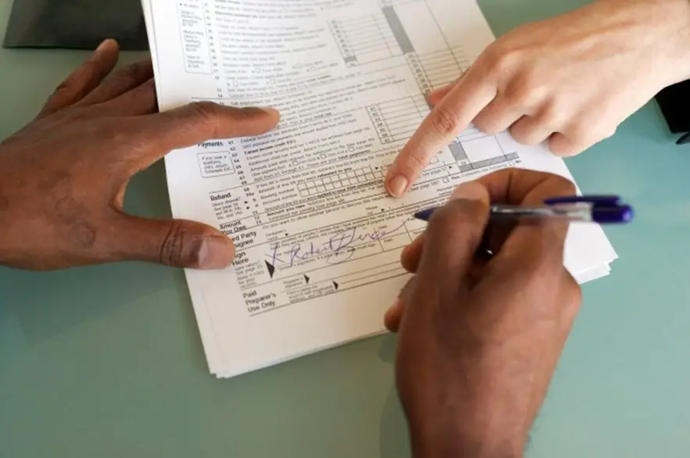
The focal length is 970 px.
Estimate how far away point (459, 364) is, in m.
0.508
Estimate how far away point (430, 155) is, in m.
0.662
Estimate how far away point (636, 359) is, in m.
0.615
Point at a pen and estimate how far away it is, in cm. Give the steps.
Location: (561, 211)
Edge pixels: (414, 214), (631, 209)
Apparent size = √((631 − 414)² + (214 − 209)²) = 217 px
Real size ≈ 11.8 cm
Depth = focal length × real size / apparent size = 970 × 11.8 / 217 = 52.7 cm
